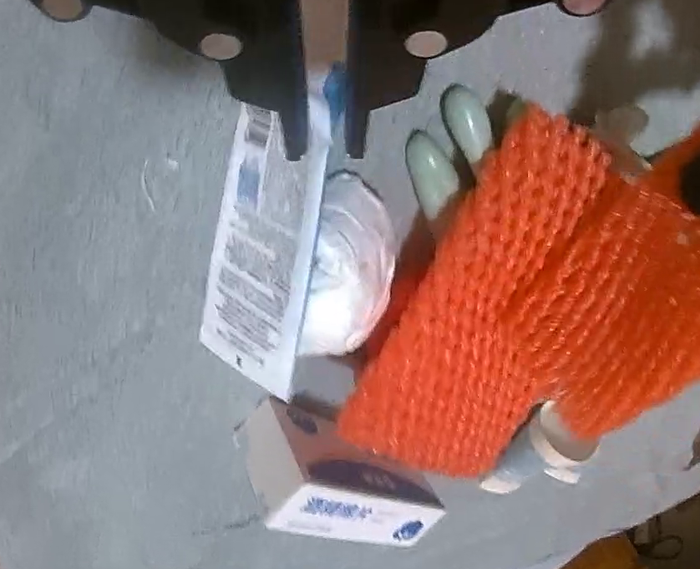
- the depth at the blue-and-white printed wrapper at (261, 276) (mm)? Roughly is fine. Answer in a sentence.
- The distance from the camera to the blue-and-white printed wrapper at (261, 276) comes out to 162 mm.
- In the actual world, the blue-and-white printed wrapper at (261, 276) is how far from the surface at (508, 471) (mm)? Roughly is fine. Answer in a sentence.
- The actual distance between the blue-and-white printed wrapper at (261, 276) and the surface at (508, 471) is close to 254 mm.
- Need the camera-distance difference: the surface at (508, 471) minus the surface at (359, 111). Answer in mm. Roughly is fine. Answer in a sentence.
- The range offset of the surface at (508, 471) beyond the surface at (359, 111) is 232 mm.
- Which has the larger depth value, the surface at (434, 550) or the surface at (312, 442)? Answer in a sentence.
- Checking the surface at (434, 550) against the surface at (312, 442), the farther from the camera turns out to be the surface at (434, 550).
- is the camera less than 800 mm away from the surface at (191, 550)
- Yes.
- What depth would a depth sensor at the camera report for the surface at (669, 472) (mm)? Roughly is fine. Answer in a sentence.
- In this image, the depth of the surface at (669, 472) is roughly 620 mm.
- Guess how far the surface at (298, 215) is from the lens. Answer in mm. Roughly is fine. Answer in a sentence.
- The surface at (298, 215) is at a depth of 148 mm.
